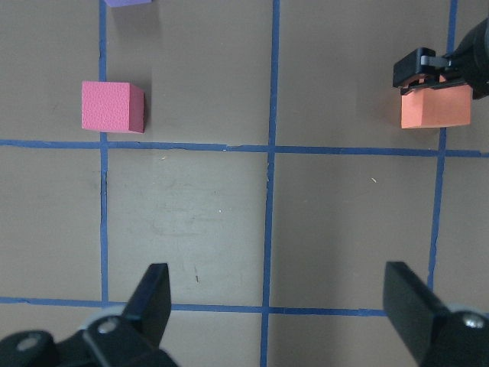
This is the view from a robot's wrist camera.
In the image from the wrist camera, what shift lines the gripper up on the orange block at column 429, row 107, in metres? 0.20 meters right, then 0.07 meters up.
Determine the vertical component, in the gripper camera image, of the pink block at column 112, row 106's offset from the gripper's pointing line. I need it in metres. 0.07 meters up.
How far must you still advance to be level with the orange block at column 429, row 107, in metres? ~0.31 meters.
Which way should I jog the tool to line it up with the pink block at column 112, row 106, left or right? Left.
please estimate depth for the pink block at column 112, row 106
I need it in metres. ~0.45 meters.
